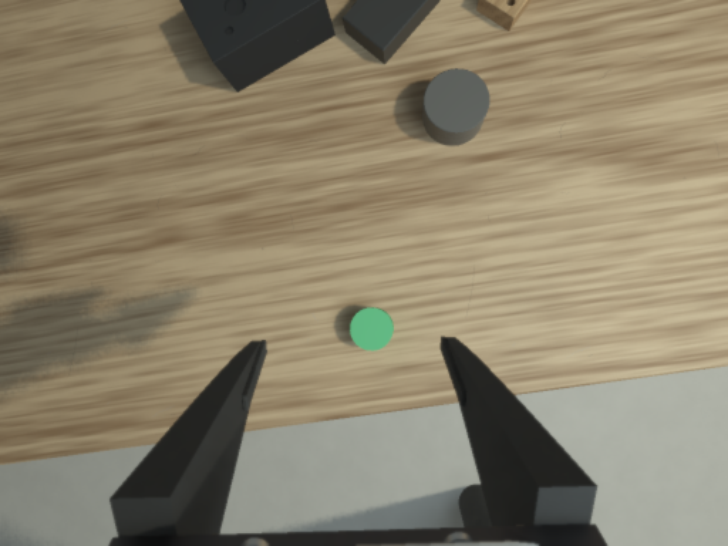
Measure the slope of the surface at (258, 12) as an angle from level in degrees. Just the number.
0
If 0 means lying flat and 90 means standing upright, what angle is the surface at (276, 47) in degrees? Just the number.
90
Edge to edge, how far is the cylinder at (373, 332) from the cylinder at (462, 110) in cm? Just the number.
15.1
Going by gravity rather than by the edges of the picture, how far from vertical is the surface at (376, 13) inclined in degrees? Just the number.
90
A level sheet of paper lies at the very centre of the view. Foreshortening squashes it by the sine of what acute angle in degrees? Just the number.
84
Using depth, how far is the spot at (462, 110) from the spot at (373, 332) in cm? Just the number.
19.0
